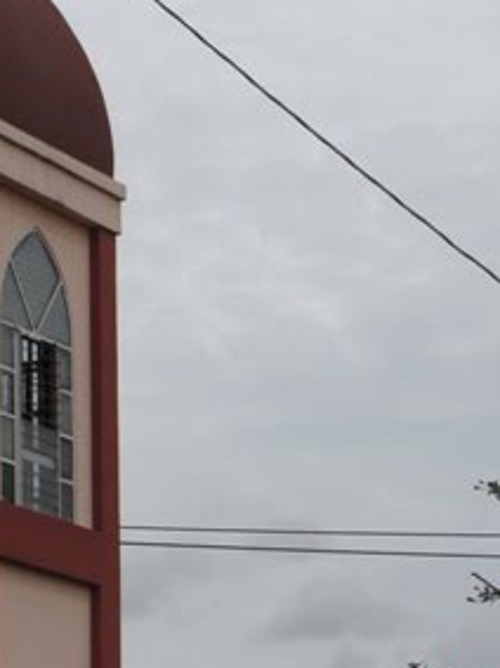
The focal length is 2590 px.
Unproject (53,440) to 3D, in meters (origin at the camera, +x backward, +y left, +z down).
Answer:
(-19.34, 1.47, 0.79)

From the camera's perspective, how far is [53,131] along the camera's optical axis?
19.6 meters

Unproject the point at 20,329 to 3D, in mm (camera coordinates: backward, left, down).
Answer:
(-19128, 1700, -35)

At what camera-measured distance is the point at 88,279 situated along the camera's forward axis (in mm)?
20058

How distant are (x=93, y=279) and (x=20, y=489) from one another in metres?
2.04

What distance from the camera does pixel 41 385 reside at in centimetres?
1932

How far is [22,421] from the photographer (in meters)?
19.0

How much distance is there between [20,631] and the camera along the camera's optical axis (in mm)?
18265

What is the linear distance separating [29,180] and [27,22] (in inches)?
52.0

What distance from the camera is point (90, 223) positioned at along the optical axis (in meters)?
20.0

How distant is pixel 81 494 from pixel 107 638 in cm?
112

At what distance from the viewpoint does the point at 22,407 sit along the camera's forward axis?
19.0m

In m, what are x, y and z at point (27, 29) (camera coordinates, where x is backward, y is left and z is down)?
(-19.53, 1.68, -2.30)

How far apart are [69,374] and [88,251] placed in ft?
3.36

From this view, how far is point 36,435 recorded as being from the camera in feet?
62.8

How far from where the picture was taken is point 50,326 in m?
19.5
